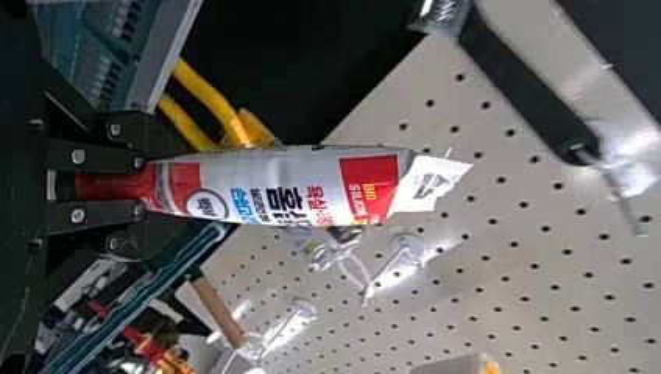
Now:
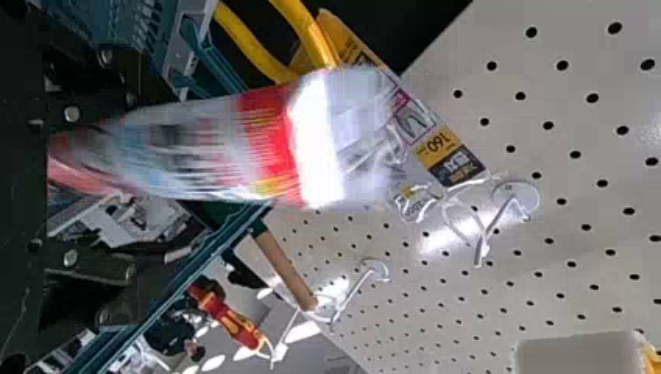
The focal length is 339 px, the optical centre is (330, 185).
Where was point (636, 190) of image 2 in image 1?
[486, 243]
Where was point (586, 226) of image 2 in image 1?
[459, 270]
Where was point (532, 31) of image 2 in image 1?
[403, 126]
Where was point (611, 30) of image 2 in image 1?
[452, 131]
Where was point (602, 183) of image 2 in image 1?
[465, 236]
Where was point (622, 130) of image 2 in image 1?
[471, 198]
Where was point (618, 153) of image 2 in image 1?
[471, 214]
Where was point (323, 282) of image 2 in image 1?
[259, 322]
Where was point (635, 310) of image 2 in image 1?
[503, 337]
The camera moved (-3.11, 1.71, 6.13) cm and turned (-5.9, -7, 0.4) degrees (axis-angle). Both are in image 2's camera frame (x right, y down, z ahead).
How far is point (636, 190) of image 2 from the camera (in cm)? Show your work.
In image 1: (486, 243)
Lens distortion: small
With the camera's turn undone = (486, 243) rotated by (5.9, 7, -0.4) degrees = (537, 209)
Parallax in x = 537 - 636 = -99 px
Pixels from centre = 537 - 330 = 207 px
Depth = (focal length * move right - pixels from centre * move ahead) / parallax = (339 * (-3.11) - 207 * 6.13) / (-99) = (-1054.29 - 1268.91) / (-99) = -2323.2 / (-99) = 23.5 cm
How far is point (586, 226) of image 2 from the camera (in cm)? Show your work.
In image 1: (459, 270)
Lens distortion: small
With the camera's turn undone = (459, 270) rotated by (5.9, 7, -0.4) degrees = (506, 236)
Parallax in x = 506 - 586 = -80 px
Pixels from centre = 506 - 330 = 176 px
Depth = (focal length * move right - pixels from centre * move ahead) / parallax = (339 * (-3.11) - 176 * 6.13) / (-80) = (-1054.29 - 1078.88) / (-80) = -2133.17 / (-80) = 26.7 cm
